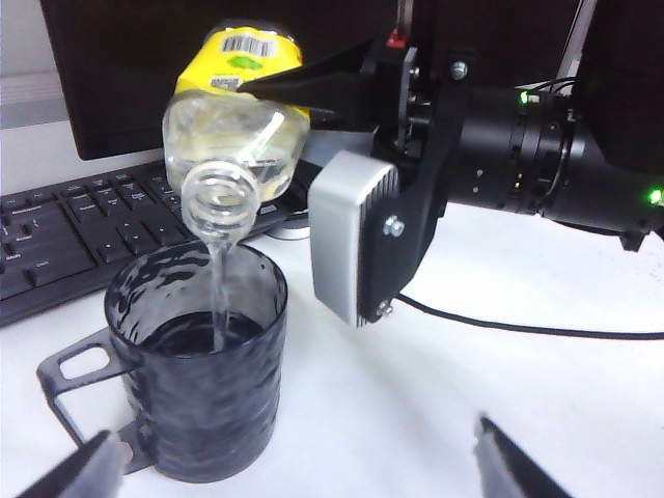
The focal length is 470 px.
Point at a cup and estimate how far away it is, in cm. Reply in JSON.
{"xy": [203, 404], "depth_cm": 19.6}
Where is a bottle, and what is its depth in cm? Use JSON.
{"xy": [233, 144], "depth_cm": 20.1}
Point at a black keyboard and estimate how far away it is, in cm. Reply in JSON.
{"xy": [70, 233], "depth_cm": 33.8}
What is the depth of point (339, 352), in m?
0.310
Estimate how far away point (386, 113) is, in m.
0.198
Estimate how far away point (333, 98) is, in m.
0.207
